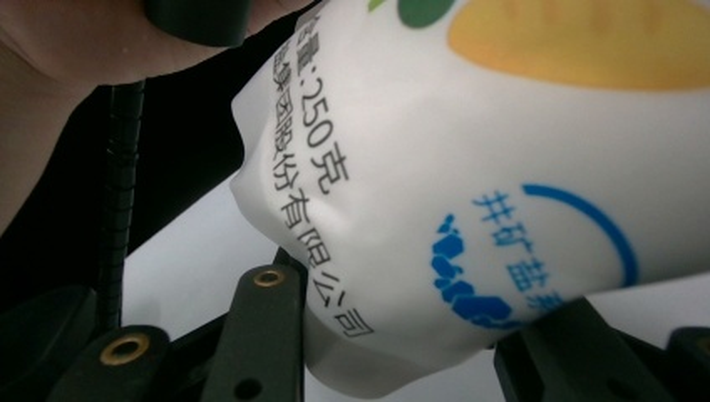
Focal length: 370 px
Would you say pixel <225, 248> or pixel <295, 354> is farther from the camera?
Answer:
pixel <225, 248>
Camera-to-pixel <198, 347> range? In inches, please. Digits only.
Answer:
3
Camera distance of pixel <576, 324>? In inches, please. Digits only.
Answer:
3
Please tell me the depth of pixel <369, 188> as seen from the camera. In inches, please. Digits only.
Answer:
2
